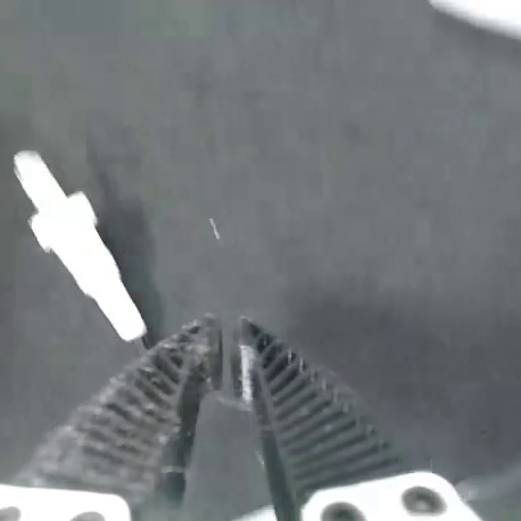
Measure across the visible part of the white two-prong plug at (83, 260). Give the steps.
Actual span ≈ 6.2 cm
Endpoints: (28, 150), (122, 338)
Span in pixels = sqrt((122 - 28)^2 + (338 - 150)^2) = 210 px
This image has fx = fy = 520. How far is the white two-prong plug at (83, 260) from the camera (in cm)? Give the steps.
Distance = focal length * actual span / span in pixels = 520 * 6.2 / 210 = 15.4 cm
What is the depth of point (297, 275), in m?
0.156
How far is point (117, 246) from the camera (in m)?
0.155
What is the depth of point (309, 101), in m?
0.152
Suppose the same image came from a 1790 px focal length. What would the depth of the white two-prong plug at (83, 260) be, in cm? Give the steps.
Distance = focal length * actual span / span in pixels = 1790 * 6.2 / 210 = 52.8 cm
